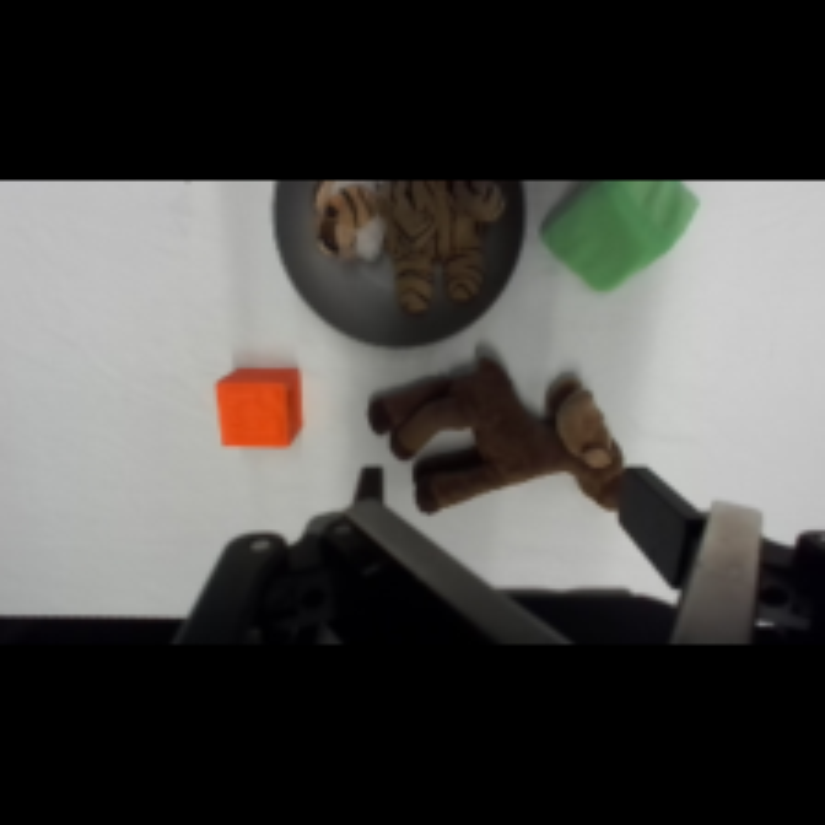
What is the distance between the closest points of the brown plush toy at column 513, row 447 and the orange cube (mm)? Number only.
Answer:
60
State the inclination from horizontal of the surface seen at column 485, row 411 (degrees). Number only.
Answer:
15
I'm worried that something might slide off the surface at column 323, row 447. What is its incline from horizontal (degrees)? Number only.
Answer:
0
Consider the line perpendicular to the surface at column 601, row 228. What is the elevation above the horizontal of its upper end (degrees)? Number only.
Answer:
52
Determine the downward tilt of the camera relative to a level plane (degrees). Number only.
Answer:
73
